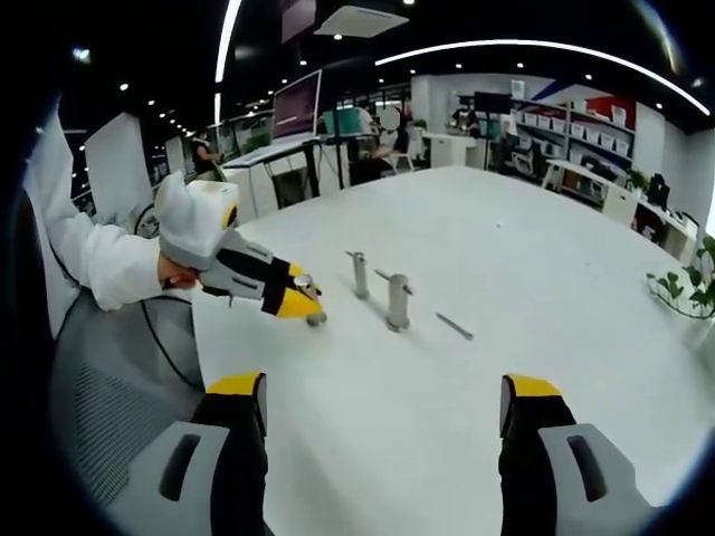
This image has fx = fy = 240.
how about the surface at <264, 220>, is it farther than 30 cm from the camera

Yep.

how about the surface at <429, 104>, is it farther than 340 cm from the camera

Yep.

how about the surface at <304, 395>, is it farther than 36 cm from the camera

Nope.

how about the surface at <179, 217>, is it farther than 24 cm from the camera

Nope.

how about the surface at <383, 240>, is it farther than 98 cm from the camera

Nope.

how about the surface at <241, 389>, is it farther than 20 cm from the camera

Nope.

